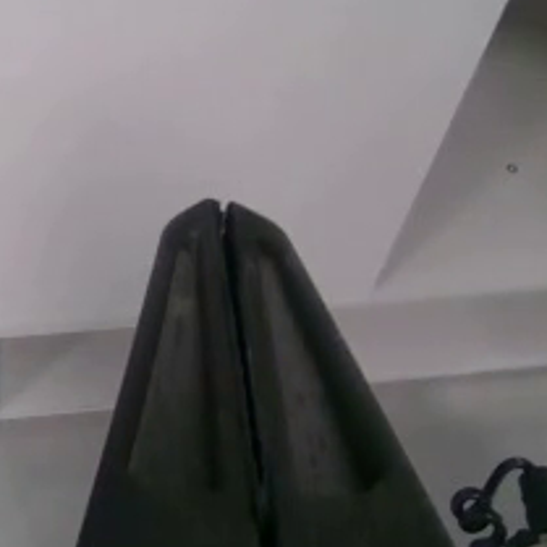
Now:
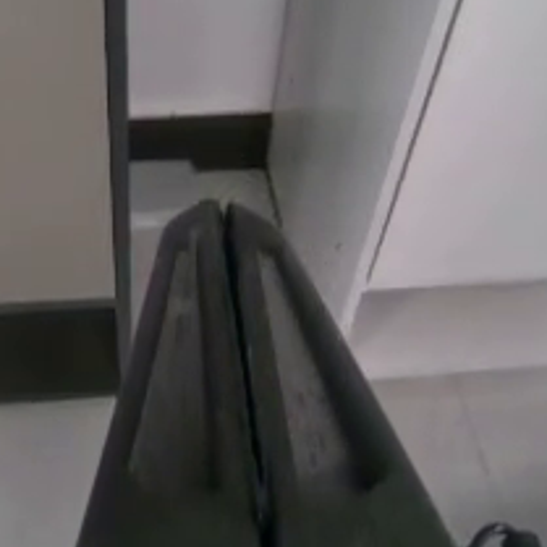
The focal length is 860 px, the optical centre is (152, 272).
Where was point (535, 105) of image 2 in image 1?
[51, 157]
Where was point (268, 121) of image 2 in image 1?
out of view
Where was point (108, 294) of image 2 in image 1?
out of view
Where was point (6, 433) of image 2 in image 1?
out of view
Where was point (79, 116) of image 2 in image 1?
out of view
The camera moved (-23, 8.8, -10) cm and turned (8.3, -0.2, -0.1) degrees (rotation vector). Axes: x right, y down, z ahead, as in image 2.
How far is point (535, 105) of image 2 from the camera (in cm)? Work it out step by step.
Same point in image 1: (51, 157)
Lens distortion: small
With the camera's turn undone = (51, 157) rotated by (-8.3, 0.2, 0.1) degrees = (55, 282)
Disparity in x = 55 - 535 = -480 px
Pixels from centre = 55 - 152 = -97 px
Depth = (focal length * move right - pixels from centre * move ahead) / disparity = (860 * (-23) - (-97) * (-10)) / (-480) = (-19780 - 970) / (-480) = -20750 / (-480) = 43.2 cm
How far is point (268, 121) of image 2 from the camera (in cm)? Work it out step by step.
Same point in image 1: out of view, so can't triangulate
Estimated depth: about 72.3 cm
